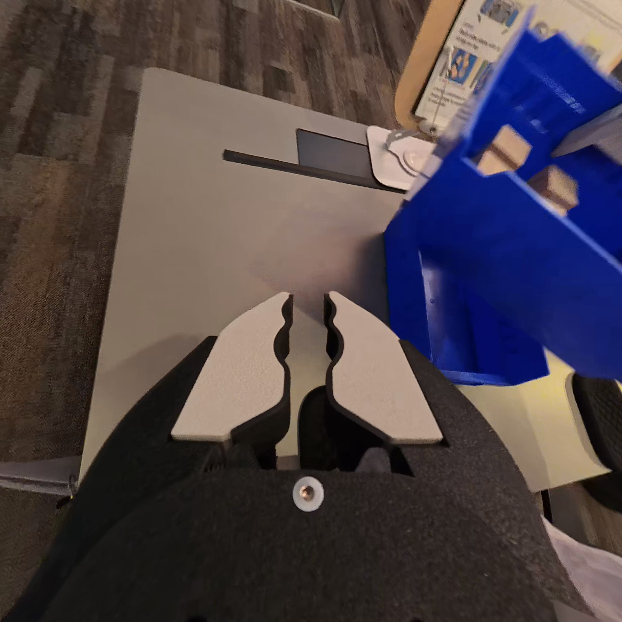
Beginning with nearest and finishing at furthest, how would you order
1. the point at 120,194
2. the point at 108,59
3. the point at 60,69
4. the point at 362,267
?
1. the point at 362,267
2. the point at 120,194
3. the point at 60,69
4. the point at 108,59

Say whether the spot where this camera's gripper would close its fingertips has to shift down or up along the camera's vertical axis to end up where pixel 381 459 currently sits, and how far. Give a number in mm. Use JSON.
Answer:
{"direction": "down", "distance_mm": 41}

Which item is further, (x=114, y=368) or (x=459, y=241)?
(x=114, y=368)

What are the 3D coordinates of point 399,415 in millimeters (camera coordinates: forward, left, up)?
(69, -23, -28)

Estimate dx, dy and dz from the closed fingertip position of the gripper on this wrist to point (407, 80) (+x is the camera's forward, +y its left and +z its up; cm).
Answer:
(23.7, -14.1, 32.8)

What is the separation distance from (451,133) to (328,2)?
3068 mm

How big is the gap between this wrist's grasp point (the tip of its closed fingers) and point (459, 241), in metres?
0.151

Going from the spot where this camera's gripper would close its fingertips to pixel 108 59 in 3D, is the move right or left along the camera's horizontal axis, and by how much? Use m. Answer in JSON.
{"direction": "left", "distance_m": 1.018}

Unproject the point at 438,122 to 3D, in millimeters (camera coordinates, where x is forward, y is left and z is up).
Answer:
(424, -207, 305)

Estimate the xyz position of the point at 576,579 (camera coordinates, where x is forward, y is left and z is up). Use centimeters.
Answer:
(33.6, -34.2, -34.6)

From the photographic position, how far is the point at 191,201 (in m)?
0.405

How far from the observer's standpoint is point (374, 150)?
57.3 centimetres

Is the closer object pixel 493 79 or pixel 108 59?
pixel 493 79

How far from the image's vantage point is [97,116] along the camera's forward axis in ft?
3.910

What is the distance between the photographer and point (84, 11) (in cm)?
136.3

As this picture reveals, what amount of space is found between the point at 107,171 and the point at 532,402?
64.27 inches

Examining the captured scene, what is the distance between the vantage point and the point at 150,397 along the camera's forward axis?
0.235ft

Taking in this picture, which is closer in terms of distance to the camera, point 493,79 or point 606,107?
point 493,79

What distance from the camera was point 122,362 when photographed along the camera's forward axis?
12.30 inches

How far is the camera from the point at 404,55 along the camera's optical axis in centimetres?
223.4

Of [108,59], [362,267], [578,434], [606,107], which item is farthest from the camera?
[108,59]

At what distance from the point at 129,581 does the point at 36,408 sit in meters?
1.165

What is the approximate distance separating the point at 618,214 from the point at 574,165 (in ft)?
0.272

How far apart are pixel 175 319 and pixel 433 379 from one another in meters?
0.343

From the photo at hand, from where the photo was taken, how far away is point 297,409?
36.0cm

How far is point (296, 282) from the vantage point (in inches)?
16.45

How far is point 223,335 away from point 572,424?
70.7 centimetres
